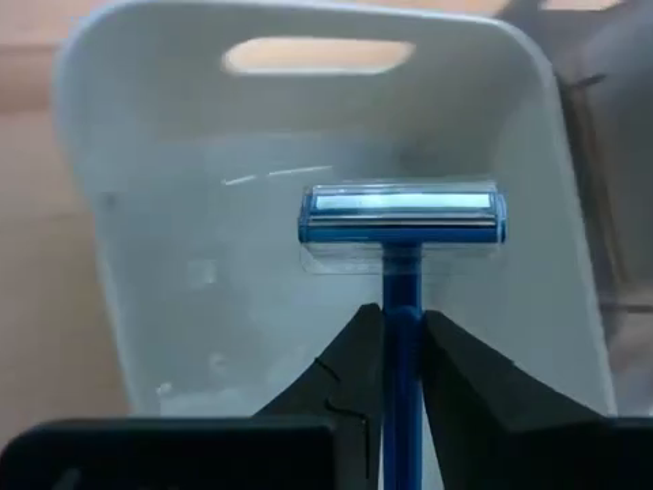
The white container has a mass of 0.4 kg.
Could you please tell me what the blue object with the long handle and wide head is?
It is a disposable razor.

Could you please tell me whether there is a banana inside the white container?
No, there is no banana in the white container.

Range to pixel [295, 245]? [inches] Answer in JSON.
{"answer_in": 7.0}

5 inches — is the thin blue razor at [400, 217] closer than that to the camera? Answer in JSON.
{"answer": true}

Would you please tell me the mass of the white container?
The white container has a mass of 0.4 kg.

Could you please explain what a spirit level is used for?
A spirit level is used to check whether a surface is perfectly horizontal or vertical.

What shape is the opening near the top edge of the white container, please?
A long, rounded slot.

